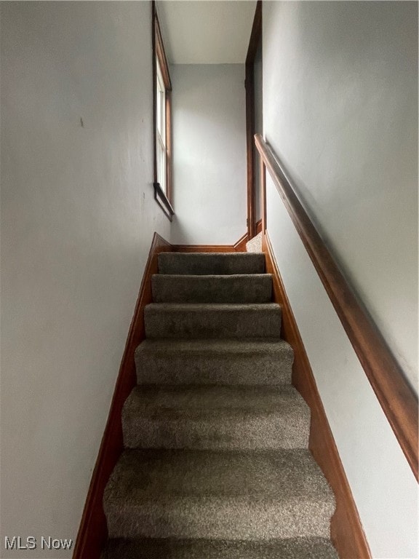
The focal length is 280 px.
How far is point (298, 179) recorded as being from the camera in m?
1.43

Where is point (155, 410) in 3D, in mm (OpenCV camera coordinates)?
(-229, 554, 1173)

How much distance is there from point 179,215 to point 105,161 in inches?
78.9

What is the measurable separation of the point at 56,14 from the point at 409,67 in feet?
3.01

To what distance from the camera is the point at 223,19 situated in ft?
8.27

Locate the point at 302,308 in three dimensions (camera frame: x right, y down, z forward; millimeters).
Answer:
(444, 141, 1329)

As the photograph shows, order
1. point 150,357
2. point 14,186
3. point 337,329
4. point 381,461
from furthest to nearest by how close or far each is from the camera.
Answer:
1. point 150,357
2. point 337,329
3. point 381,461
4. point 14,186

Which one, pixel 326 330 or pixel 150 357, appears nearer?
pixel 326 330

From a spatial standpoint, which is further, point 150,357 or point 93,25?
point 150,357

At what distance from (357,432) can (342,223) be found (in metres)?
0.68

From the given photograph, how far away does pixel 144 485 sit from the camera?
99 centimetres

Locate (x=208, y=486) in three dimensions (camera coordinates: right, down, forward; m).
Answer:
(0.00, 0.73, 0.98)

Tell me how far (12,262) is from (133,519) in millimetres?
944

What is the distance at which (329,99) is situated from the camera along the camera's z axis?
1061 mm

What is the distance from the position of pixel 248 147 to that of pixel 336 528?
3149 mm

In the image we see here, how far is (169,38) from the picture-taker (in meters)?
2.71

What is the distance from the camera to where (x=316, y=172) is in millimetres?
1197

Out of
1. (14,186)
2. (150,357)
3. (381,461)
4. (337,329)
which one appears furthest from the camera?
(150,357)

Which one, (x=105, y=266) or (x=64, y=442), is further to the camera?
(x=105, y=266)

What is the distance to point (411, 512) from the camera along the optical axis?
644 millimetres

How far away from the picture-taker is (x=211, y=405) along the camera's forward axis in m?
1.21

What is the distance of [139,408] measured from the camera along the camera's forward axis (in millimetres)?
1177

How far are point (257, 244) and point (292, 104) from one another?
1.12 metres
